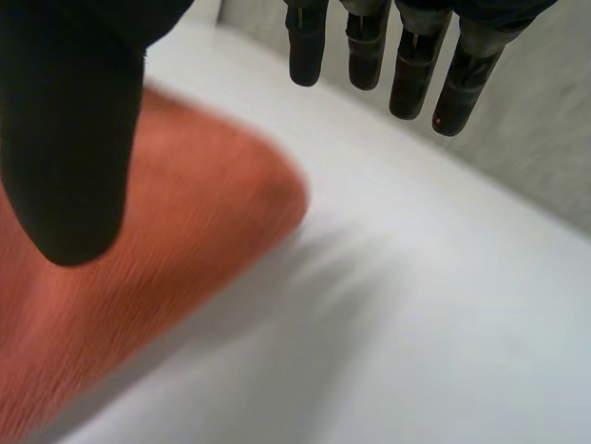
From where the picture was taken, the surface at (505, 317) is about 0.29 m away.
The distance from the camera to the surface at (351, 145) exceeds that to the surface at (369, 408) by 0.26 m.
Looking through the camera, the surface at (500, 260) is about 0.36 m away.
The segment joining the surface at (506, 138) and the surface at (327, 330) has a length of 0.47 m.
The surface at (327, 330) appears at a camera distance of 0.22 m.
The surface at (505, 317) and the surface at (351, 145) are 0.25 m apart.
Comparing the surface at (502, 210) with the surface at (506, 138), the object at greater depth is the surface at (506, 138).
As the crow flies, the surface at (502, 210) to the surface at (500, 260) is 0.12 m.
